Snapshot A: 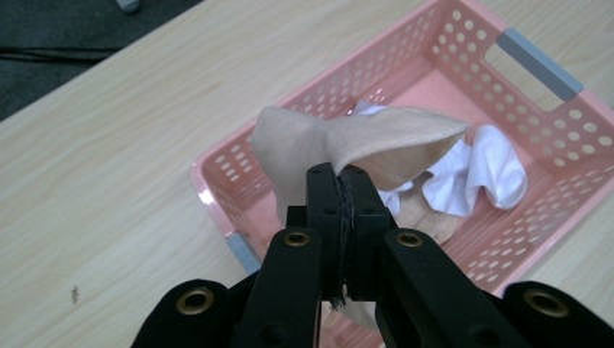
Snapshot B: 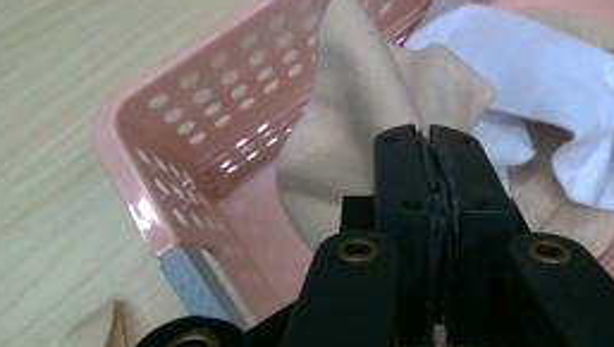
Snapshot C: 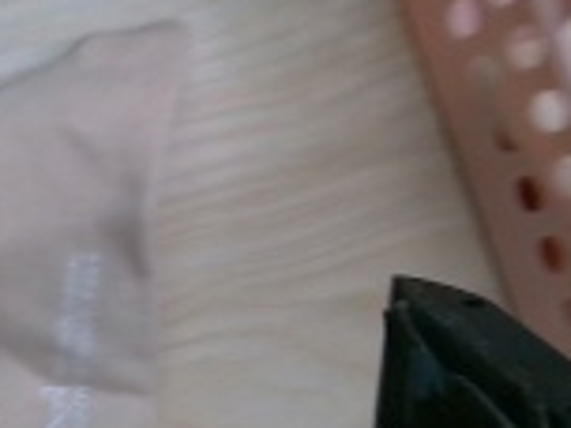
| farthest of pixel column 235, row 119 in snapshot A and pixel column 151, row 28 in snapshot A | pixel column 151, row 28 in snapshot A |
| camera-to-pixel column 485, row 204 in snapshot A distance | 0.305m |
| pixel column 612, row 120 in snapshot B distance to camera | 0.230m |
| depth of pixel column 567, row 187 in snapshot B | 0.222m |
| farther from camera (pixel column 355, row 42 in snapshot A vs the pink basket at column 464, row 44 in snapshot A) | pixel column 355, row 42 in snapshot A |
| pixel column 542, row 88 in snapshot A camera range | 0.353m |
